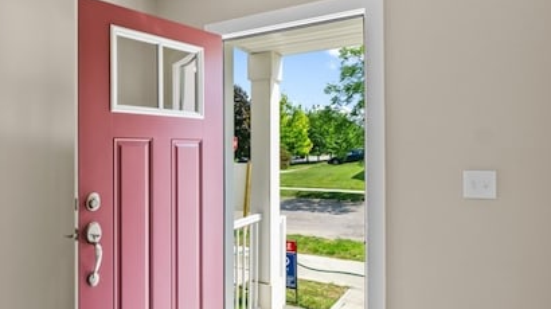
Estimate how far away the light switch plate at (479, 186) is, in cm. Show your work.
Edge pixels: (462, 184), (497, 184)
Real span ≈ 14.6 cm
Apparent span = 497 - 462 = 35 px
Focal length ≈ 410 px
Depth = focal length × real span / apparent span = 410 × 14.6 / 35 = 171.0 cm
